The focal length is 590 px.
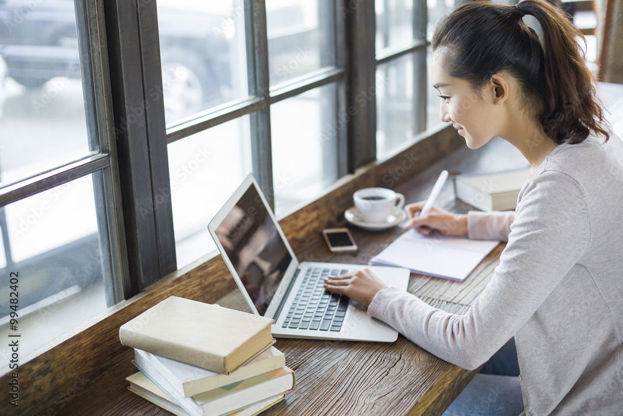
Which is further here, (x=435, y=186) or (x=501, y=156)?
(x=501, y=156)

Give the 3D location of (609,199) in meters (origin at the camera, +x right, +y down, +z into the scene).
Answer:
(0.53, -0.02, 1.05)

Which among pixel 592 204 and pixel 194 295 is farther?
pixel 194 295

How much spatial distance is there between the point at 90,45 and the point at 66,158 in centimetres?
20

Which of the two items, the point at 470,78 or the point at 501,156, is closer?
the point at 470,78

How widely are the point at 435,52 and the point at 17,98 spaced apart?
0.79 metres

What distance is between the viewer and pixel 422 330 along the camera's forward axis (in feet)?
3.66

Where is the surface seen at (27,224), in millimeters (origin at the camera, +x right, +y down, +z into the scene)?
(-473, 27, 980)

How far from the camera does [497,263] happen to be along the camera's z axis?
1.47 meters

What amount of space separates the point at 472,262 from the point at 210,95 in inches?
30.7

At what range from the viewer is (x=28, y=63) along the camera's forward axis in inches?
37.1

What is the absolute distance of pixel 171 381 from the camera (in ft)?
3.02

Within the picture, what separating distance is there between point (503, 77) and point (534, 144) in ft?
0.52

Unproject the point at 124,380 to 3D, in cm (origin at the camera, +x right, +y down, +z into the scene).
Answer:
(-34, 31, 106)

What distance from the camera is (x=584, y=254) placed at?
106 centimetres

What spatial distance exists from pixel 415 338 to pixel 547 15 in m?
0.65

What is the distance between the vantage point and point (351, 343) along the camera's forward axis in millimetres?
1165

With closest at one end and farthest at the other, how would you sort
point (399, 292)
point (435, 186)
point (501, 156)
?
point (399, 292) → point (435, 186) → point (501, 156)

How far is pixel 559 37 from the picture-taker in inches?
42.5

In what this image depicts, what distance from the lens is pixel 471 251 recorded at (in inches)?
60.1

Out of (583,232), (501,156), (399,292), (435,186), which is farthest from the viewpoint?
(501,156)

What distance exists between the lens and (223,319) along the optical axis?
0.98 meters

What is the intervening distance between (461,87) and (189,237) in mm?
714
